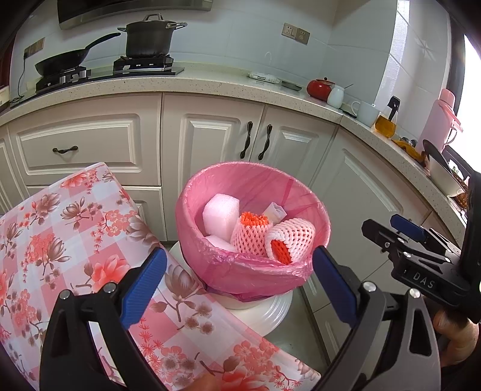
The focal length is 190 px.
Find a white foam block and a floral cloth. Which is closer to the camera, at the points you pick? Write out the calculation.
White foam block: at (221, 210), depth ≈ 33.7 cm
Floral cloth: at (105, 239), depth ≈ 23.6 cm
Depths: 23.6 < 33.7
Closer: floral cloth
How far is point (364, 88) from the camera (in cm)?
61.5
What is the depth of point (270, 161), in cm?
63.8
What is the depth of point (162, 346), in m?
0.151
